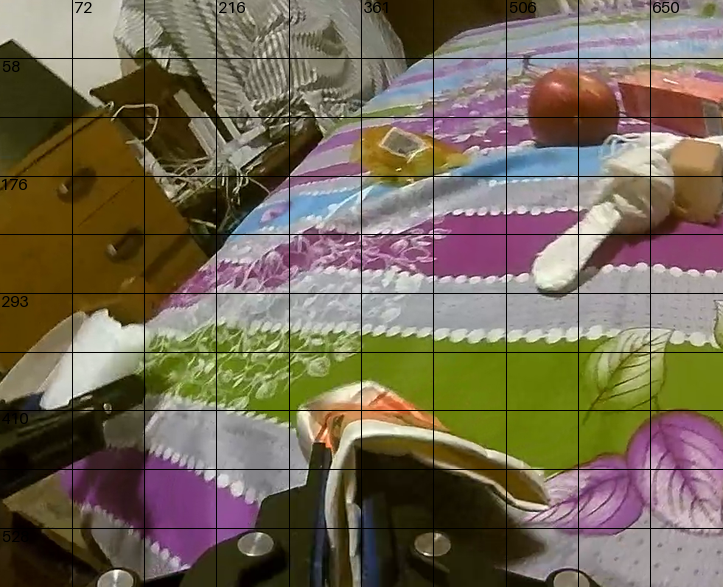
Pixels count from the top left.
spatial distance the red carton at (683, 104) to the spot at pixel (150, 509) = 19 inches
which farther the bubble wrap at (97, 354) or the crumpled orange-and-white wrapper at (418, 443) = The bubble wrap
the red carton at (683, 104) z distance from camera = 11 inches
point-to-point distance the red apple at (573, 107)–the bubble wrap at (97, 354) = 15 inches
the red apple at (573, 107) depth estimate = 12 inches
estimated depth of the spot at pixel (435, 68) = 33 inches
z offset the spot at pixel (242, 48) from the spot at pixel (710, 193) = 47 inches
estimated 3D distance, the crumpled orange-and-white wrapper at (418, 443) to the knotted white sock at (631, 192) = 7 inches
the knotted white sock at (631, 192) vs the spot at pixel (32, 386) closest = The knotted white sock at (631, 192)
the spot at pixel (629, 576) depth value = 3 inches
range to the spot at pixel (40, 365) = 20 inches
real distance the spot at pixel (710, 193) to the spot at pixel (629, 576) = 8 inches
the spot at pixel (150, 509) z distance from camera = 8 inches
